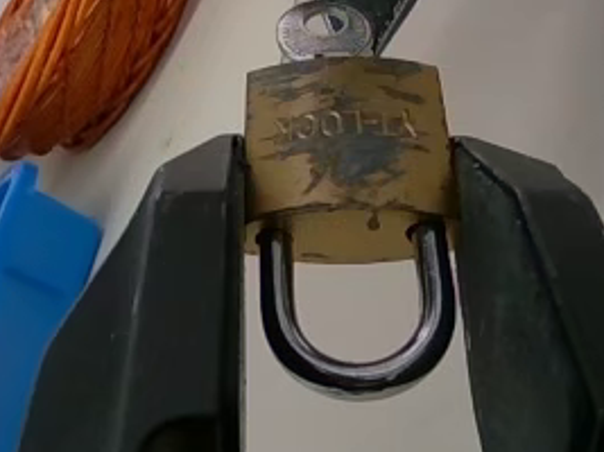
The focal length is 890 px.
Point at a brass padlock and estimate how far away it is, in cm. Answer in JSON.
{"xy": [349, 159], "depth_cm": 9.3}
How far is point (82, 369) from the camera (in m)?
0.065
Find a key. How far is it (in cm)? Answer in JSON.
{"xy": [320, 28], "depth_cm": 11.3}
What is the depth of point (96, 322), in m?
0.069
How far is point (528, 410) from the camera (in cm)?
7.1
